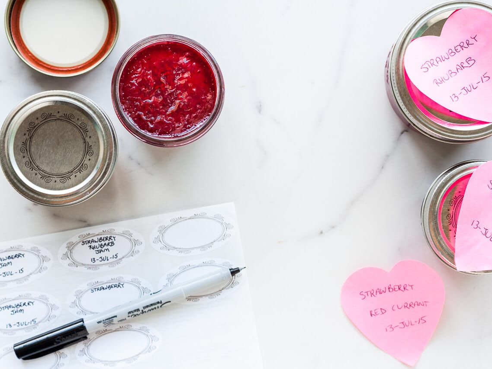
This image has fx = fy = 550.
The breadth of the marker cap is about 0.013 meters.
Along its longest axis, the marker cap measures 0.046 meters.
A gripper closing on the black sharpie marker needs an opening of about 0.010 meters.
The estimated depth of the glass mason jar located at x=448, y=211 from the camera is 0.335 meters.
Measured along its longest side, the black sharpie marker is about 0.149 meters.
